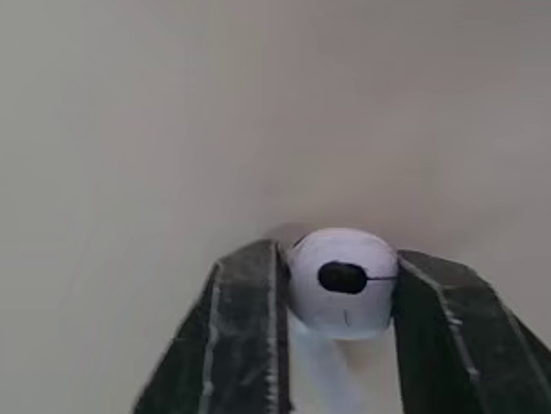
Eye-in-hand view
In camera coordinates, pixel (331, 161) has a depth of 101 millimetres.
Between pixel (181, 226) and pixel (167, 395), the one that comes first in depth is pixel (167, 395).
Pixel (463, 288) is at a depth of 86 millimetres.
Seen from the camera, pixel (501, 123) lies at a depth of 99 millimetres.
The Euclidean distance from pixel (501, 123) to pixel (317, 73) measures 27 millimetres.
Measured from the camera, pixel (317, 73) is 98 millimetres away.
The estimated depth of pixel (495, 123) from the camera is 99 millimetres.
